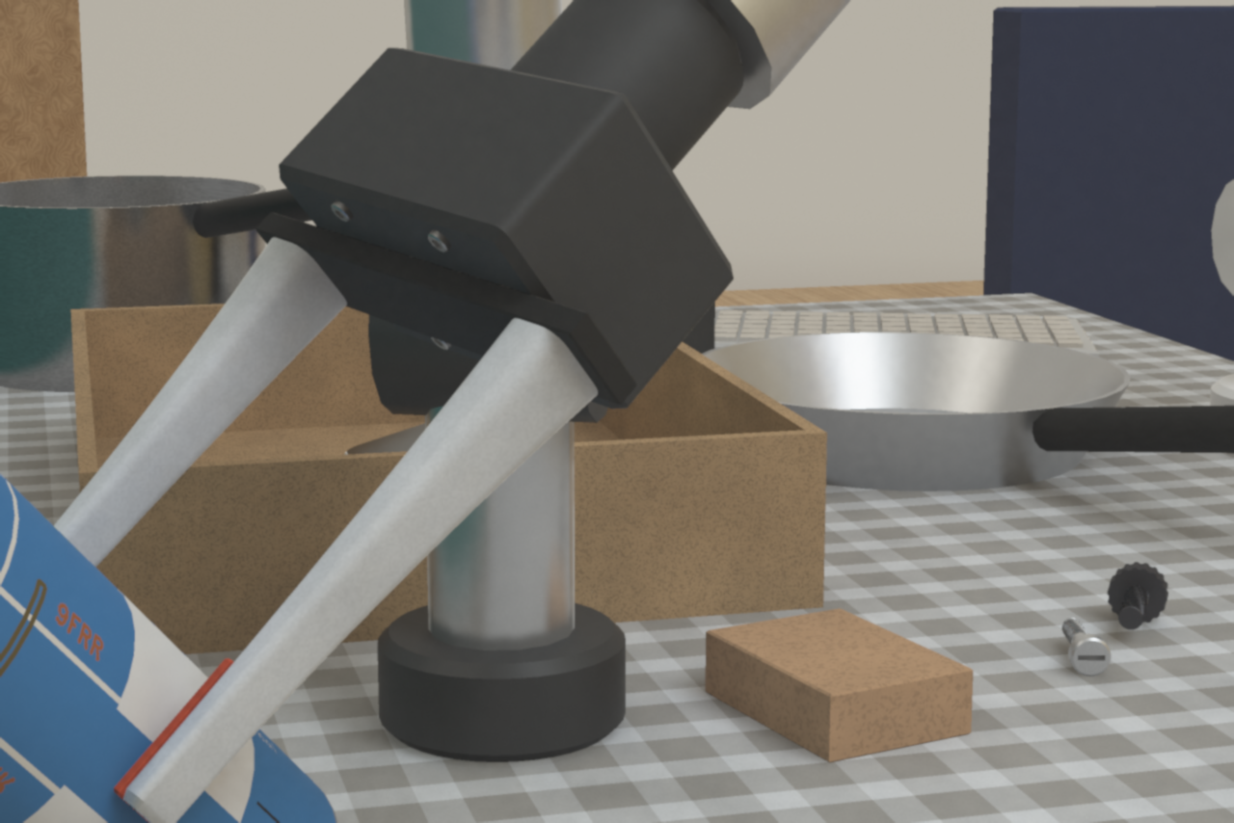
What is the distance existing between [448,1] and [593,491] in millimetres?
256

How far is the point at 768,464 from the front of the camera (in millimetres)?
907

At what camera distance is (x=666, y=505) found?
2.950 feet

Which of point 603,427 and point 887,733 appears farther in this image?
point 603,427

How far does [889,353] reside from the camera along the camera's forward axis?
131.8 cm

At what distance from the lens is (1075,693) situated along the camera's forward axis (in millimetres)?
819

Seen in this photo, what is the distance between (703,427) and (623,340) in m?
0.624

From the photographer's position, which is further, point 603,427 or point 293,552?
point 603,427

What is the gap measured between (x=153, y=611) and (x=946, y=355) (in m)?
0.601

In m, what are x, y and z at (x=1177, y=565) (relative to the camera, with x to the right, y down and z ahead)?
(0.251, 0.069, 0.989)

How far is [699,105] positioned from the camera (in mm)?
467

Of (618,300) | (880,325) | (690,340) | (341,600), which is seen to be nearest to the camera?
(341,600)

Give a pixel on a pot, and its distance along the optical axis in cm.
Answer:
(117,256), 135.5 cm

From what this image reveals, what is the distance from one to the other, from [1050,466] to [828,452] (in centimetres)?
11.9

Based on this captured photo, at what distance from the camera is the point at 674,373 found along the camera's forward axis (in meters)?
1.111

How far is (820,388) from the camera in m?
1.304

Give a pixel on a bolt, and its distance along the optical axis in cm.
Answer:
(1086,649), 83.5 cm

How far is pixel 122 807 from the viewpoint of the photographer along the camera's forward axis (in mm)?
398

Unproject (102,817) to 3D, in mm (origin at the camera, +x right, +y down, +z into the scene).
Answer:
(-92, 73, 395)
